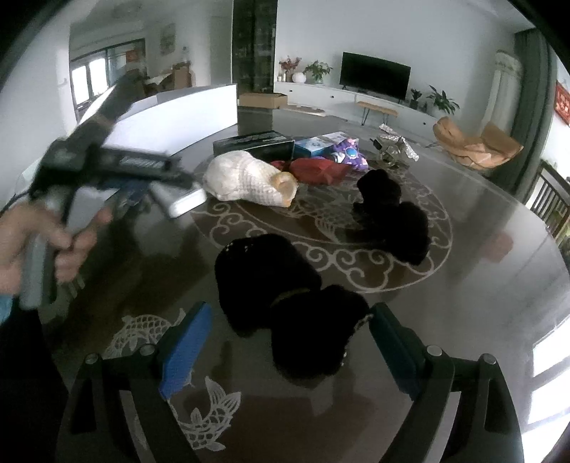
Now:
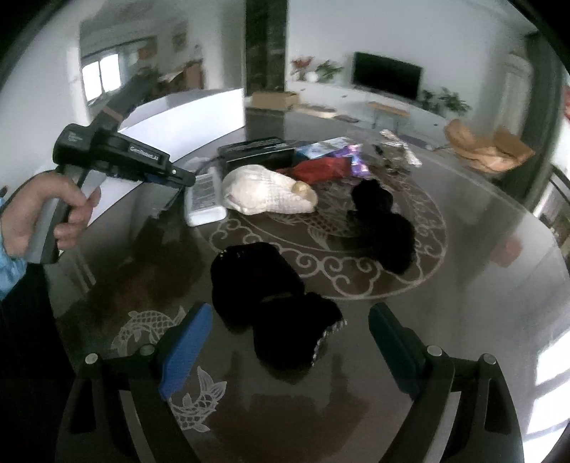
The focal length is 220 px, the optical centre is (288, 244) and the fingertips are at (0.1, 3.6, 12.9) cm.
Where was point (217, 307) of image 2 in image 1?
[224, 308]
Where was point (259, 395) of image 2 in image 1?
[274, 403]
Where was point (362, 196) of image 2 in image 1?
[369, 189]
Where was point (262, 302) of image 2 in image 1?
[276, 300]
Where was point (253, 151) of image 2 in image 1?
[251, 144]
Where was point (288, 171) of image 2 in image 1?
[286, 164]
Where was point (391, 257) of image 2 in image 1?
[406, 247]
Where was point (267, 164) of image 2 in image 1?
[264, 156]
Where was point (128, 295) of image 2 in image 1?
[121, 298]
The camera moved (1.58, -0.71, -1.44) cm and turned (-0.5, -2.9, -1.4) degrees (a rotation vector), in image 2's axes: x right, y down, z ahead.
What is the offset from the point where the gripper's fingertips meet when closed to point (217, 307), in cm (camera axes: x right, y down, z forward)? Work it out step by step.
In image 1: (224, 308)
Lens distortion: small
Corrected for the turn = (224, 308) rotated by (0.5, 2.9, 1.4) degrees = (235, 304)
Shift in x = 235 - 217 = 18 px
Pixels from centre = 235 - 288 = -53 px
Depth = (focal length * move right - pixels from centre * move ahead) / shift = (220 * 1.58 - (-53) * (-1.44)) / 18 = (347.6 - 76.32) / 18 = 271.28 / 18 = 15.1 cm
Right of the camera ≈ -5.2 cm
Down from the camera ≈ 4.7 cm
Offset = (right, down, depth) - fingertips = (-5.2, 4.7, 15.1) - (0.1, 3.6, 12.9) = (-5.3, 1.1, 2.2) cm
Between the fingers? no
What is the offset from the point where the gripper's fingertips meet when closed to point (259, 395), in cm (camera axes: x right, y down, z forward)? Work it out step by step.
In image 1: (274, 403)
Lens distortion: too large to triangulate
Depth ≈ 11.3 cm
Right of the camera ≈ -1.8 cm
Down from the camera ≈ 9.5 cm
Offset = (right, down, depth) - fingertips = (-1.8, 9.5, 11.3) - (0.1, 3.6, 12.9) = (-1.9, 5.9, -1.6) cm
Between the fingers? no
